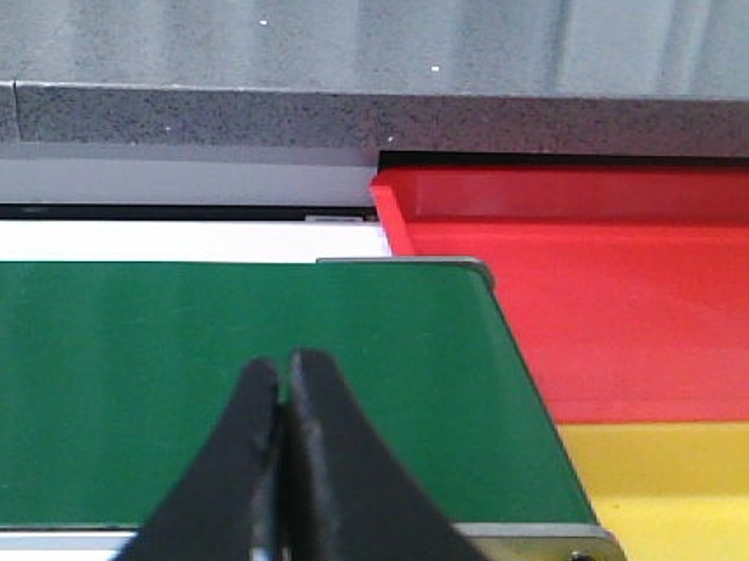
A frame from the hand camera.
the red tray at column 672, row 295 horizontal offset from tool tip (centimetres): 21.3 right
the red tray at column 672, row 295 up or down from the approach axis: down
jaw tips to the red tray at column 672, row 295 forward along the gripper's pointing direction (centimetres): 33.9
